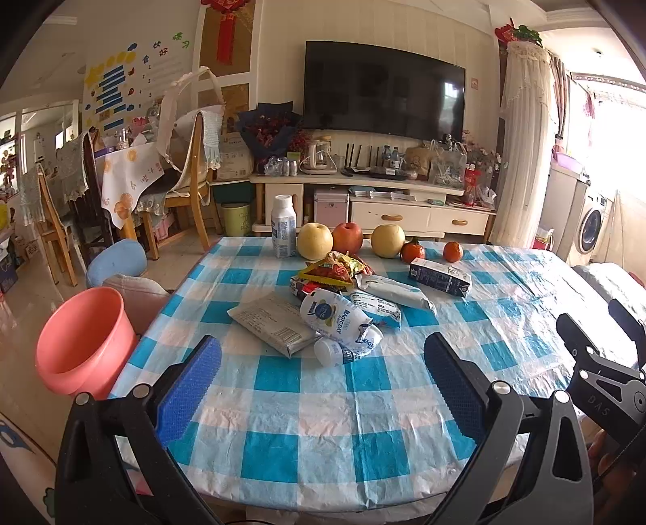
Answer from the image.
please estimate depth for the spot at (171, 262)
The depth is 1393 mm.

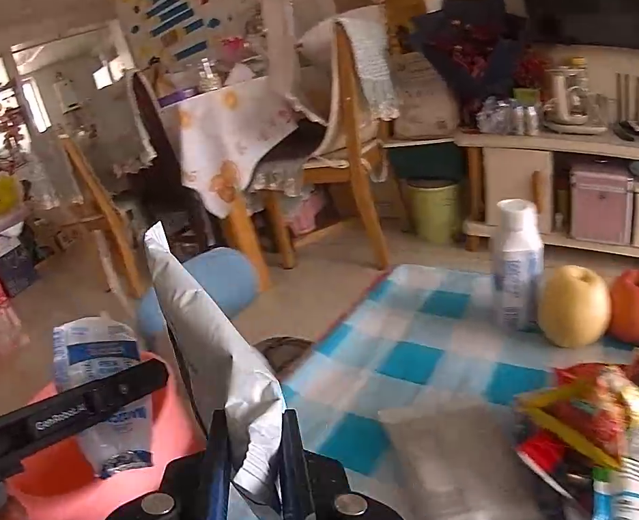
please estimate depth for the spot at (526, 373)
The depth is 356 mm.

